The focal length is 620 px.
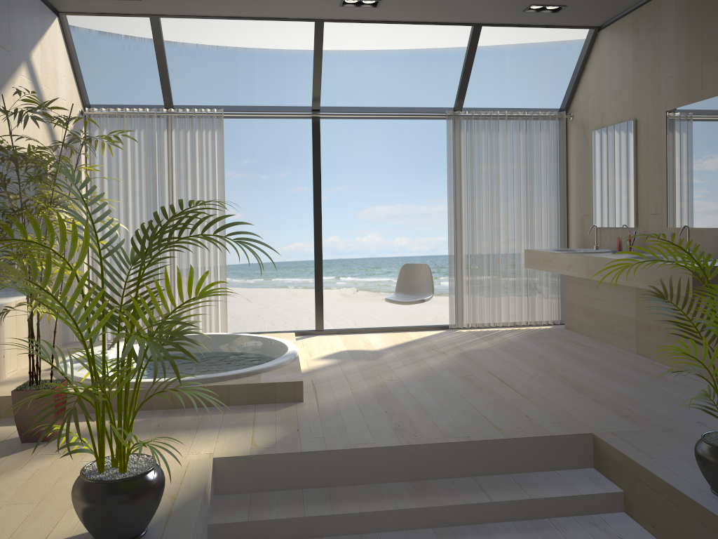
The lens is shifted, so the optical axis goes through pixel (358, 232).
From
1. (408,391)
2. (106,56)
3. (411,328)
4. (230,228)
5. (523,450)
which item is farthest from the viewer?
(230,228)

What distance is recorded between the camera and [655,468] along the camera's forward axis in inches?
103

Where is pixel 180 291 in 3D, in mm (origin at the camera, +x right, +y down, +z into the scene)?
(-581, 193, 2020)

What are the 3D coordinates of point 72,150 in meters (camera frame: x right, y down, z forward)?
(-1.48, -0.42, 3.21)

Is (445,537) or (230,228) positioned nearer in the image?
(445,537)

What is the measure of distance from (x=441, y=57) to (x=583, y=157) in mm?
10917

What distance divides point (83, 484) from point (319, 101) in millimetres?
4292

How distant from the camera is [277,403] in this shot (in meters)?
3.65

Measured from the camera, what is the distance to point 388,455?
292cm

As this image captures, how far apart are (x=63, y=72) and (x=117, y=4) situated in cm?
75

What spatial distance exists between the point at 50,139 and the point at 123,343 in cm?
164

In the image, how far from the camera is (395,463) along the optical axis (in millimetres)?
2926

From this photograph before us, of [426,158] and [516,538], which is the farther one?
[426,158]

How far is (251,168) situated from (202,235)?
45.7 ft

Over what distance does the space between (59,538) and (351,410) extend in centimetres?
169

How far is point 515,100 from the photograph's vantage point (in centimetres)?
1585

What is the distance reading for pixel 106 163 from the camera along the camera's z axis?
18.2 ft

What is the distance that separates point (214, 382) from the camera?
12.1 feet

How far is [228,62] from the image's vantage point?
51.2ft

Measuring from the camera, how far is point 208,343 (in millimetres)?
5094

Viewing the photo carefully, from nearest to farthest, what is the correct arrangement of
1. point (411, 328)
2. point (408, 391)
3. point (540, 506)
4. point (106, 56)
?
1. point (540, 506)
2. point (408, 391)
3. point (411, 328)
4. point (106, 56)

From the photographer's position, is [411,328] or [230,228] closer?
[411,328]

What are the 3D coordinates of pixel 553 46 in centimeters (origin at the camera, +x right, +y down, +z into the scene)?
(490, -467, 1564)
